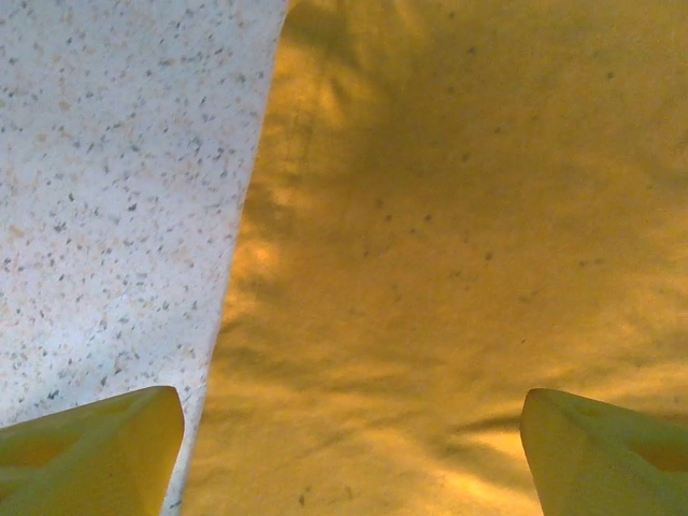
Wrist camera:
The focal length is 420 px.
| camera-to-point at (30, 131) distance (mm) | 182 |
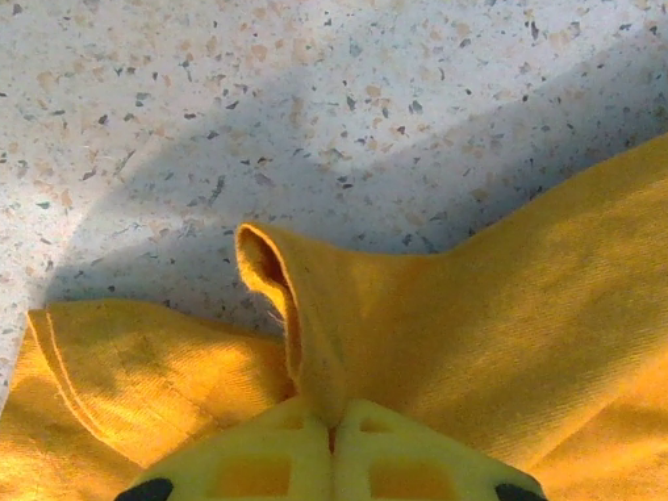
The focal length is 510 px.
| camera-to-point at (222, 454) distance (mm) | 70 |
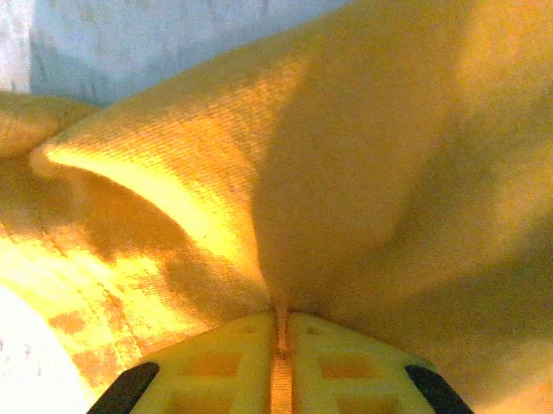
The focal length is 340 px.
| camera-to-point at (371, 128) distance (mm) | 82 |
